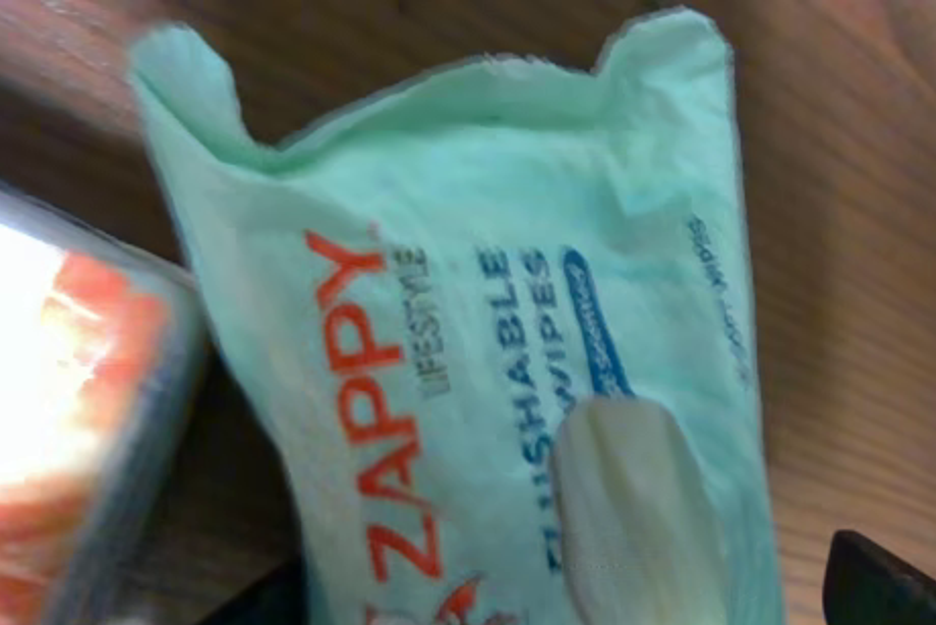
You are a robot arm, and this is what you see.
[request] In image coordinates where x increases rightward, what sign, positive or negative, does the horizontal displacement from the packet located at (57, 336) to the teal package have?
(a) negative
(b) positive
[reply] b
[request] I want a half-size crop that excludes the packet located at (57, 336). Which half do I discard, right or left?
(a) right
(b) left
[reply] b
